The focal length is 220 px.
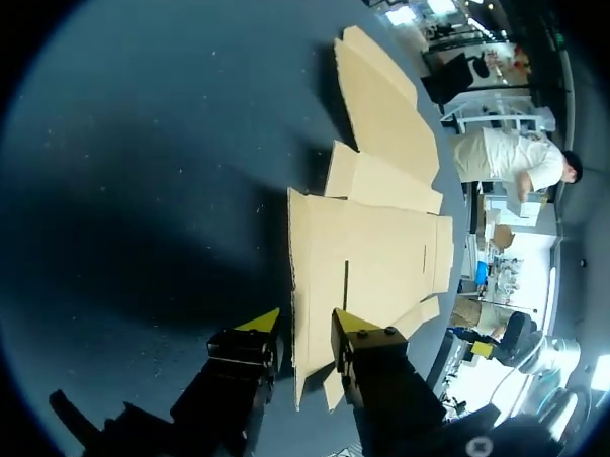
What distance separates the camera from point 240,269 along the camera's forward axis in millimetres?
109

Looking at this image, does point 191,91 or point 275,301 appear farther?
point 275,301

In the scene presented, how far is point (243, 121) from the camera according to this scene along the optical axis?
10.6 centimetres

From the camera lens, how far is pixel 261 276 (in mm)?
117

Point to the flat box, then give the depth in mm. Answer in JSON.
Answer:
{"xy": [371, 254], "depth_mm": 185}

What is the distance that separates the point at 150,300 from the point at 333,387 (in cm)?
16.5

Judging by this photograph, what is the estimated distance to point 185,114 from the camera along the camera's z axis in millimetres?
85

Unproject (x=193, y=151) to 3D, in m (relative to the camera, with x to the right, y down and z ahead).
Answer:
(-0.055, -0.039, 0.090)

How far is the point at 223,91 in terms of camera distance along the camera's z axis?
0.096 metres

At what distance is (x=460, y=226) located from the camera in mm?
518

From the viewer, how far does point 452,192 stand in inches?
16.93

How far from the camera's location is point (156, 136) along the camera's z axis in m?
0.077

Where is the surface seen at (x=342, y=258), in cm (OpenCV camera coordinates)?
(2.9, 2.3, 15.9)

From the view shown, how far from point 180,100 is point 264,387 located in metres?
0.137

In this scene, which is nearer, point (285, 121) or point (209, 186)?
point (209, 186)

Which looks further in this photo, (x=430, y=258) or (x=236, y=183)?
(x=430, y=258)

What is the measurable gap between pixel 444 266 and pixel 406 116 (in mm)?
263

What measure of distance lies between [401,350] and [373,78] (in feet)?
0.831
